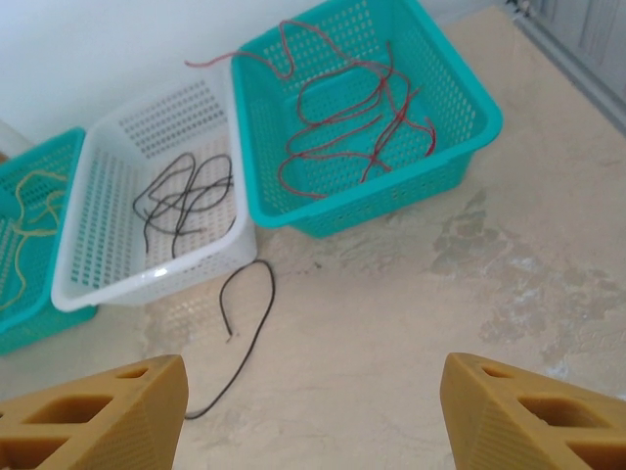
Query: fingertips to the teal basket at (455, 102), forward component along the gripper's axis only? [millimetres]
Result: 372 millimetres.
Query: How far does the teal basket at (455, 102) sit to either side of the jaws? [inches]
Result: 6.0 inches to the right.
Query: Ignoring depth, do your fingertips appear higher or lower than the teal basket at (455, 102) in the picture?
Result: Lower.
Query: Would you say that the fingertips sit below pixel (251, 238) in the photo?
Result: Yes.
